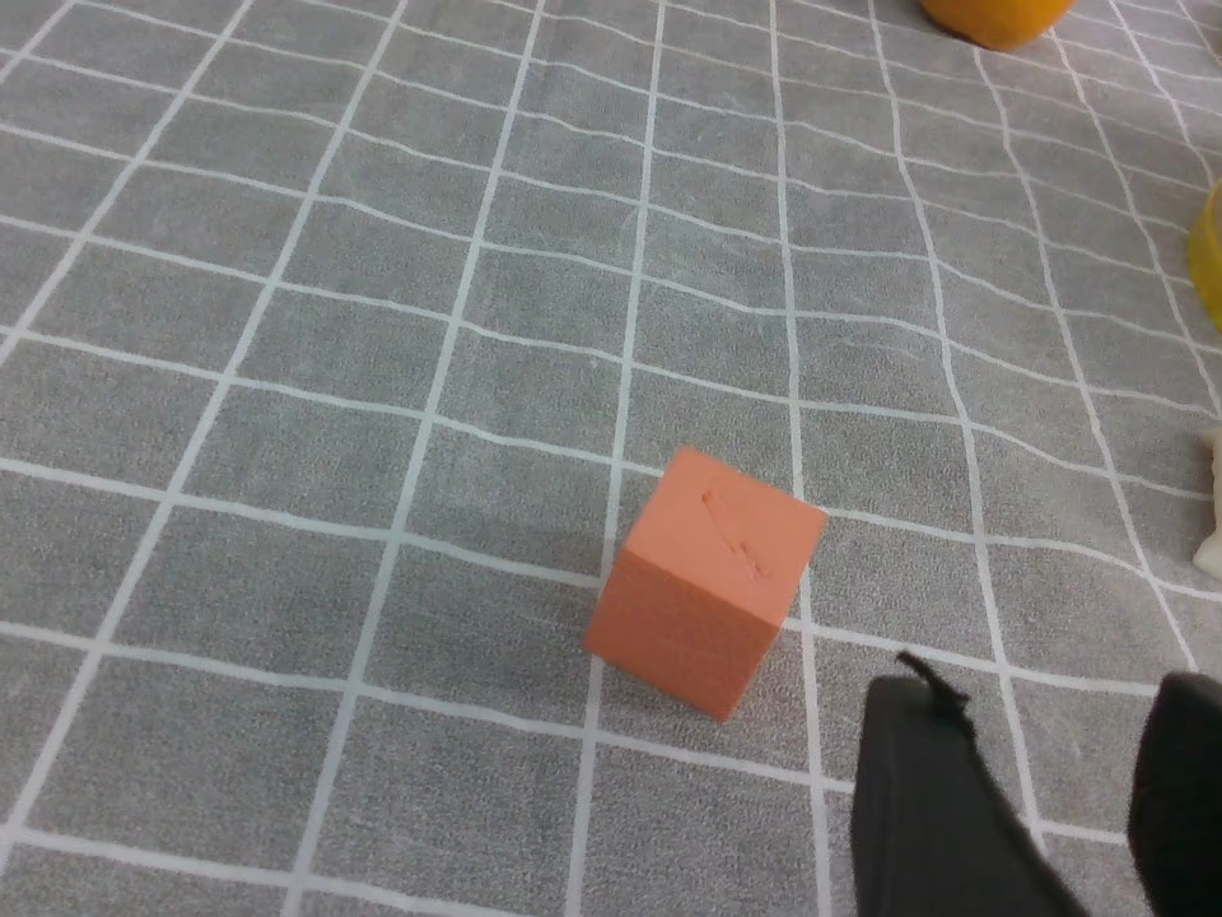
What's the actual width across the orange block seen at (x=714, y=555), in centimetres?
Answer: About 3.2 cm
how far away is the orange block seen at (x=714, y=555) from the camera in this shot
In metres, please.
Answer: About 0.220 m
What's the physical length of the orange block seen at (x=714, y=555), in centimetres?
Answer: About 4.7 cm
